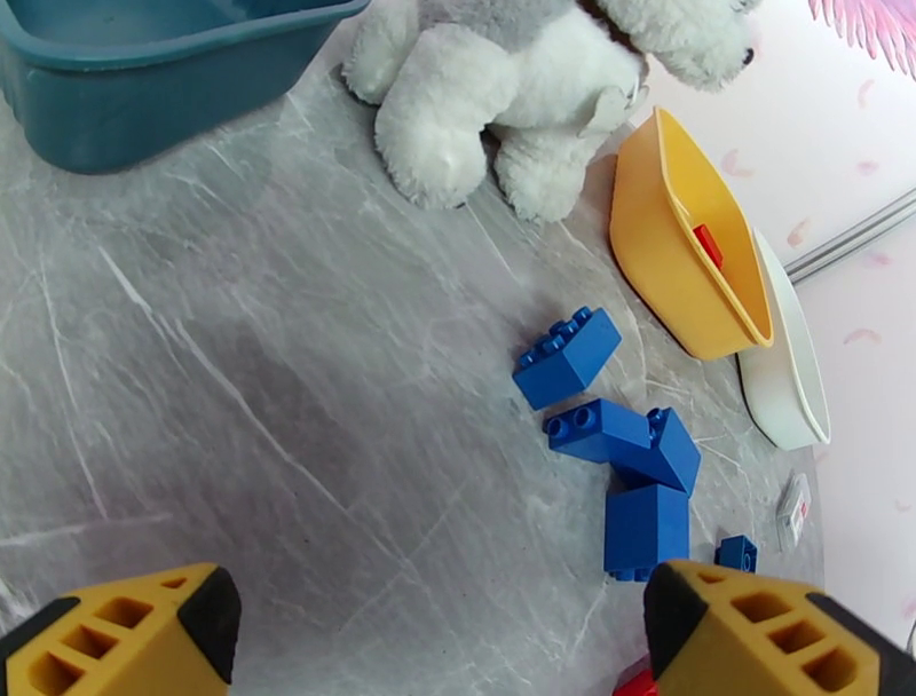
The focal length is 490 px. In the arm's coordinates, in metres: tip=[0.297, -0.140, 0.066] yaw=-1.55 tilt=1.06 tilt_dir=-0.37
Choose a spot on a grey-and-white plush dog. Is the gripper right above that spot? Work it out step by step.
Grey-and-white plush dog: pixel (549, 73)
Spot straight below the gripper: (339, 586)
Offset right in the image ≈ 0.034 m
Offset up in the image ≈ 0.187 m
Image right, in the arm's axes = (cos(yaw), sin(yaw)) = (cos(-1.55), sin(-1.55)) = (0.021, -1.000)
Image up, in the arm's axes = (-sin(yaw), cos(yaw)) = (1.000, 0.021)
Move = offset right · image right + offset up · image up = 0.034 · (0.021, -1.000) + 0.187 · (1.000, 0.021) = (0.188, -0.030) m
Goal = tip + move = (0.297, -0.140) + (0.188, -0.030) = (0.485, -0.170) m
Length of the move = √(0.188² + (-0.030)²) = 0.190 m
Lined up (within 0.02 m)? 0.190 ≥ 0.02, so no
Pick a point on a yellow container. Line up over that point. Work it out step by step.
Yellow container: pixel (669, 189)
Spot straight below the gripper: (339, 586)
Offset right in the image ≈ 0.160 m
Offset up in the image ≈ 0.213 m
Image right, in the arm's axes = (cos(yaw), sin(yaw)) = (cos(-1.55), sin(-1.55)) = (0.021, -1.000)
Image up, in the arm's axes = (-sin(yaw), cos(yaw)) = (1.000, 0.021)
Move = offset right · image right + offset up · image up = 0.160 · (0.021, -1.000) + 0.213 · (1.000, 0.021) = (0.216, -0.156) m
Goal = tip + move = (0.297, -0.140) + (0.216, -0.156) = (0.513, -0.296) m
Length of the move = √(0.216² + (-0.156)²) = 0.266 m
Lined up before moving (within 0.02 m)? 0.266 ≥ 0.02, so no
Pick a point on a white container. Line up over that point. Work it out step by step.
White container: pixel (780, 376)
Spot straight below the gripper: (339, 586)
Offset right in the image ≈ 0.371 m
Offset up in the image ≈ 0.145 m
Image right, in the arm's axes = (cos(yaw), sin(yaw)) = (cos(-1.55), sin(-1.55)) = (0.021, -1.000)
Image up, in the arm's axes = (-sin(yaw), cos(yaw)) = (1.000, 0.021)
Move = offset right · image right + offset up · image up = 0.371 · (0.021, -1.000) + 0.145 · (1.000, 0.021) = (0.153, -0.368) m
Goal = tip + move = (0.297, -0.140) + (0.153, -0.368) = (0.450, -0.508) m
Length of the move = √(0.153² + (-0.368)²) = 0.399 m
Lined up before moving (within 0.02 m)? 0.399 ≥ 0.02, so no
